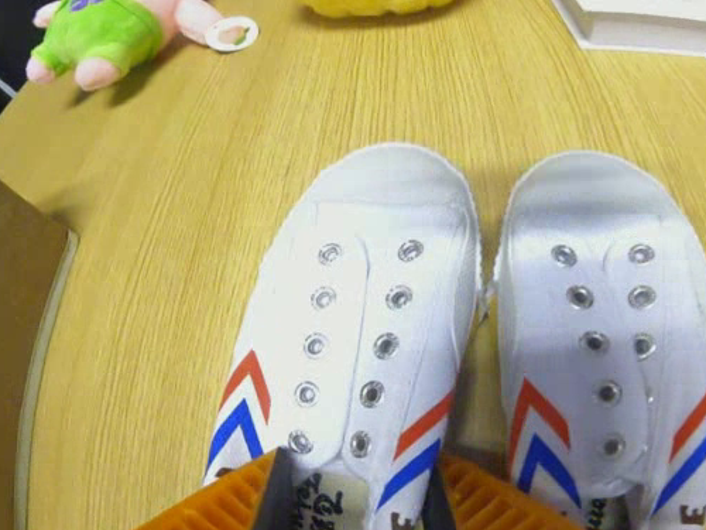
[request] What's the depth to pixel (x=23, y=307)?
[reply] It's about 9.7 inches away.
[request] Give the depth of pixel (x=537, y=118) relative to the camera.
[reply] 9.6 inches or so.
[request] In this picture, how far from the camera is pixel (x=71, y=426)?
[reply] Its depth is about 8.9 inches.
[request] i need the depth for pixel (x=547, y=88)
[reply] 9.9 inches from the camera.
